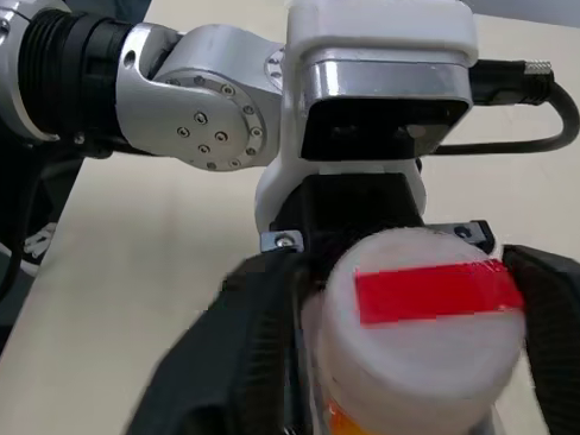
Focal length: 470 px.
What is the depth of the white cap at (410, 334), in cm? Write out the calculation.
True size ~ 3.7 cm
Endpoints: (322, 321), (519, 351)
Apparent size = sqrt((519 - 322)**2 + (351 - 321)**2) = 199 px
Distance from the camera = focal length * true size / apparent size = 470 * 3.7 / 199 = 8.7 cm
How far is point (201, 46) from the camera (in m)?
0.212
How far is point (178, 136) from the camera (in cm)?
21.8
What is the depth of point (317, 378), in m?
0.099
